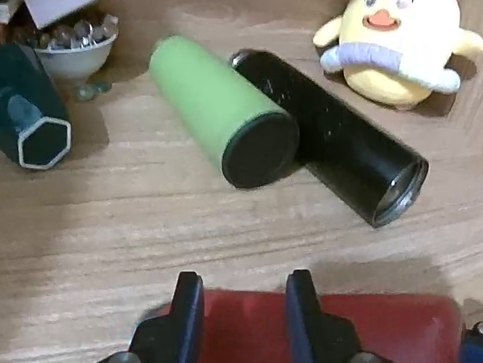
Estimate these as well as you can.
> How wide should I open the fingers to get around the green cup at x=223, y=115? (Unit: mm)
63 mm
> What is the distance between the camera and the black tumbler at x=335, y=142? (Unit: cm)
30.9 cm
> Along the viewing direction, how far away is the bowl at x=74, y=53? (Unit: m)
0.348 m
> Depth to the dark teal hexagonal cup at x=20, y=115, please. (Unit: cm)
25.7 cm
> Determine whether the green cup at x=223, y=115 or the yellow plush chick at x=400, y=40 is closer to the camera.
the green cup
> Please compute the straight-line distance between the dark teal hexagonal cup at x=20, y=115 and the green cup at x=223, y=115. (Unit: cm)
14.6 cm
